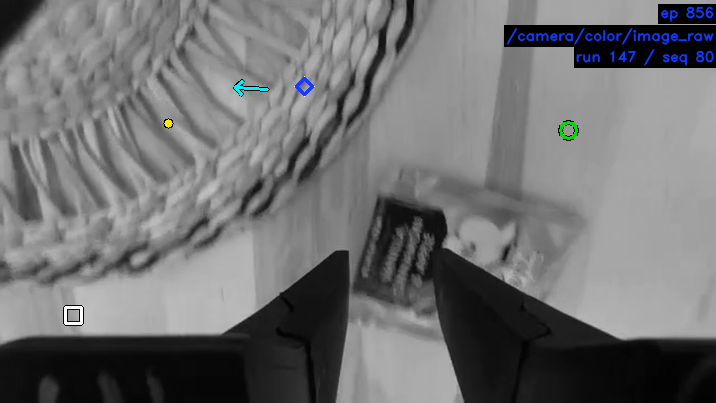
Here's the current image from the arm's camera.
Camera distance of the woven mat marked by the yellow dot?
5.3 in or so.

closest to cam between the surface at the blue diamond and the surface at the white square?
The surface at the blue diamond is closest.

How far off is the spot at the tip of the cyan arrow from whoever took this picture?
The camera is 5.1 in from the spot at the tip of the cyan arrow.

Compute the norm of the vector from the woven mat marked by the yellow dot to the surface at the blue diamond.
Estimated: 2.2 in.

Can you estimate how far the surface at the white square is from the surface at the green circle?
Around 8.9 in.

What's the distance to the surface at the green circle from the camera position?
Around 5.1 in.

